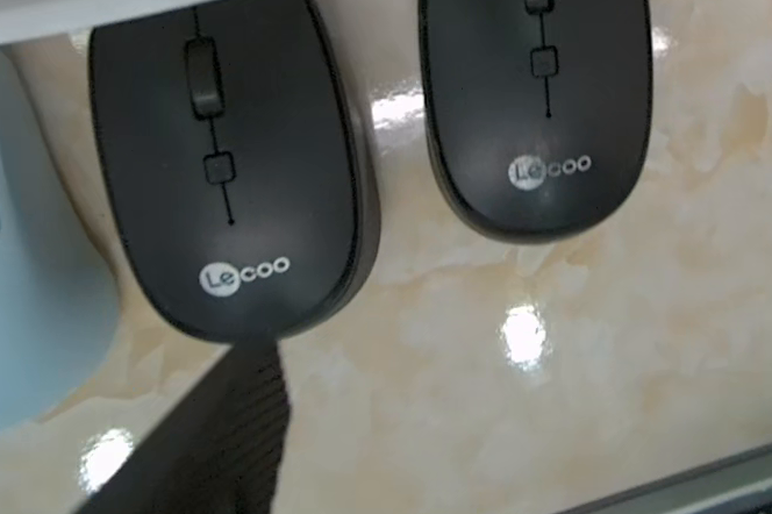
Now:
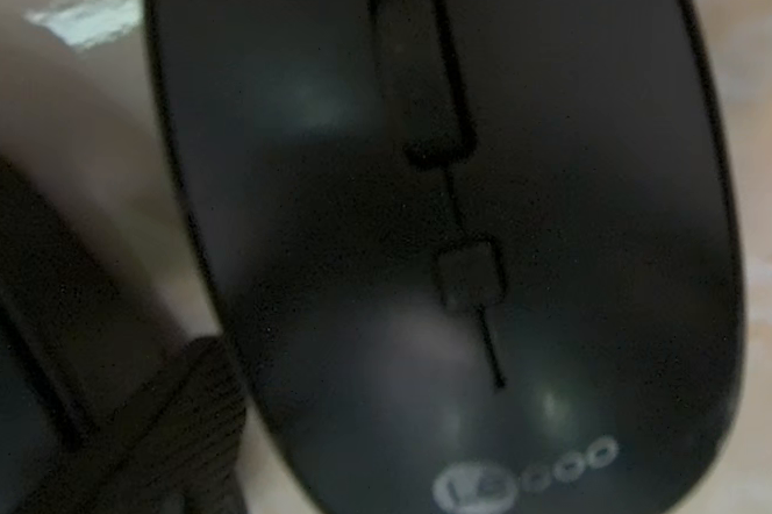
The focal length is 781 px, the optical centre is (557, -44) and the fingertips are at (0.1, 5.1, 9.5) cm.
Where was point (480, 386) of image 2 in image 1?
[539, 116]
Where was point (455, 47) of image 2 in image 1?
out of view
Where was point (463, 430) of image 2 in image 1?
[527, 139]
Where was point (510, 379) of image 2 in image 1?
[553, 114]
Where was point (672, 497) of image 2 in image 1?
[606, 212]
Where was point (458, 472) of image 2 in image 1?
[521, 161]
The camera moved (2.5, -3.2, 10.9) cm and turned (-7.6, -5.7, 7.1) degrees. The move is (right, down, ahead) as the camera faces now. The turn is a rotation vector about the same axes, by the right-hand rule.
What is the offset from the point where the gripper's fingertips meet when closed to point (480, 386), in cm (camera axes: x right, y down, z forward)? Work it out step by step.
Match in image 1: (539, 116)
Lens distortion: small
Corrected for the turn = (539, 116) rotated by (7.6, 5.7, -7.1) degrees = (630, 7)
Shift in y = 7 - 386 = -379 px
Pixels from centre = 7 - (-44) = 51 px
Depth = (focal length * move down - pixels from centre * move ahead) / shift = (781 * (-3.2) - 51 * 10.9) / (-379) = (-2499.2 - 555.9) / (-379) = -3055.1 / (-379) = 8.1 cm
Right of the camera: about -0.8 cm
Down from the camera: about 4.1 cm
From the fingertips = (right, down, depth) - fingertips = (-0.8, 4.1, 8.1) - (0.1, 5.1, 9.5) = (-0.9, -1.0, -1.4) cm
Is that point where the fingertips would close? maybe
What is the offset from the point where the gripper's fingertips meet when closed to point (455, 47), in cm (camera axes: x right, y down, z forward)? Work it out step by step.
Match in image 1: out of view, so can't triangulate
Estimated depth: about 7.6 cm
Right of the camera = (x - centre x) * depth / focal length = (455 - 557) * 7.6 / 781 = -1.0 cm
Down from the camera = (y - centre y) * depth / focal length = (47 - (-44)) * 7.6 / 781 = 0.9 cm
From the fingertips = (right, down, depth) - fingertips = (-1.0, 0.9, 7.6) - (0.1, 5.1, 9.5) = (-1.1, -4.2, -1.9) cm
Is that point where the fingertips would close? no
